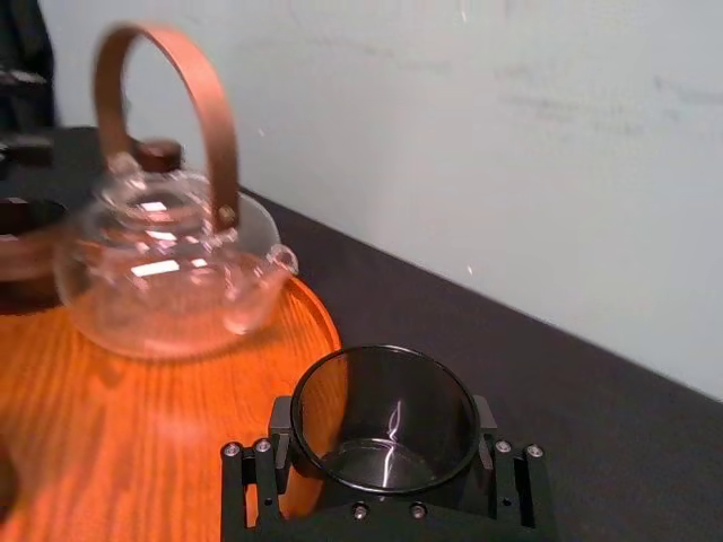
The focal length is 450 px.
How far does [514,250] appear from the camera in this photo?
0.38 meters

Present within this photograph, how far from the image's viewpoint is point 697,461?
0.862 ft

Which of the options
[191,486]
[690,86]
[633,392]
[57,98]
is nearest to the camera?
[191,486]

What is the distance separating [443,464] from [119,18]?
757 millimetres

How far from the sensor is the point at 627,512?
230 mm

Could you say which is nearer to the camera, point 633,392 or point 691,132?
point 691,132

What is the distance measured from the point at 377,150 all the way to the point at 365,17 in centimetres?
11.5

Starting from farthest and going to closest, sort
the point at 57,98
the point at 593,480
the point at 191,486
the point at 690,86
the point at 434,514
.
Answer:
the point at 57,98 → the point at 690,86 → the point at 593,480 → the point at 191,486 → the point at 434,514

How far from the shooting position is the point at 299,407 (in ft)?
0.55

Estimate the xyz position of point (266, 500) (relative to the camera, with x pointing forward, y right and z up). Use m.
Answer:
(0.140, -0.031, -0.071)

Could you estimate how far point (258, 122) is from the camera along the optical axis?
1.727ft

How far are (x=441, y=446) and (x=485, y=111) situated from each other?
0.27 m

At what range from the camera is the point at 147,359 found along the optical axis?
0.29 meters

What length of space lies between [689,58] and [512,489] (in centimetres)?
27.8

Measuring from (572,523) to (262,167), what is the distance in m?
0.48

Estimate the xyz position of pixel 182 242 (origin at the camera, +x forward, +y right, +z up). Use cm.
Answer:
(26.3, -10.8, 2.1)

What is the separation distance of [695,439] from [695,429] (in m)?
0.01

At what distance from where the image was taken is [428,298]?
391mm

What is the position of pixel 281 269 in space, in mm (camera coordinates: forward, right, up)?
(254, -47, 5)

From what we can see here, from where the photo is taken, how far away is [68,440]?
233mm

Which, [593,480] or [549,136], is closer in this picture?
[593,480]

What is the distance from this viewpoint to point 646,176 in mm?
300

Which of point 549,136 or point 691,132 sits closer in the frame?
point 691,132
